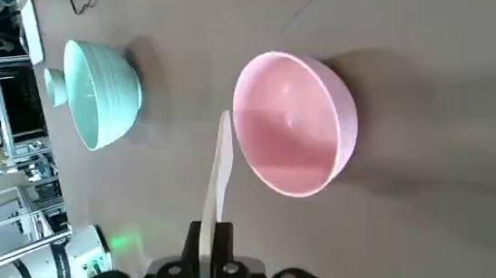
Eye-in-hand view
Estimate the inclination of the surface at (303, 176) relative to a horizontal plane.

57 degrees

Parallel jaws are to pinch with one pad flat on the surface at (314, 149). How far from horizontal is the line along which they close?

55 degrees

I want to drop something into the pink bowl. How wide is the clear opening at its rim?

11 cm

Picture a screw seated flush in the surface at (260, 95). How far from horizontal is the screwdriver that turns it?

26 degrees

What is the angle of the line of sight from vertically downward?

53 degrees

